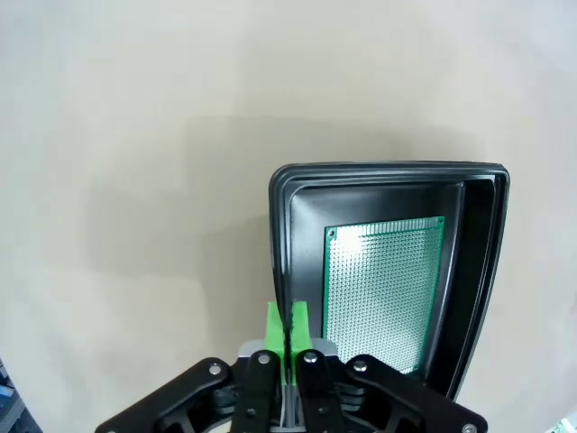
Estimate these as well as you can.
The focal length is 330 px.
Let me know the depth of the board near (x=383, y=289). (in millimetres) From the viewpoint of this photo, the board near (x=383, y=289) is 173 mm away.
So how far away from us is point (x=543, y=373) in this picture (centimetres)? Point (x=543, y=373) lies at roughly 25.5 cm from the camera.
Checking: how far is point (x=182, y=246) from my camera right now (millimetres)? The camera is separated from point (x=182, y=246) by 180 mm.
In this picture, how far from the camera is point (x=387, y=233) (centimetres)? Relative to the camera, point (x=387, y=233) sits at a depth of 16.4 cm.
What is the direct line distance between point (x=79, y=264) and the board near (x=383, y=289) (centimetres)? Straight-line distance, point (x=79, y=264) to the board near (x=383, y=289): 18.5 cm.
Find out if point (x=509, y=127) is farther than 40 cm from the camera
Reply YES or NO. NO
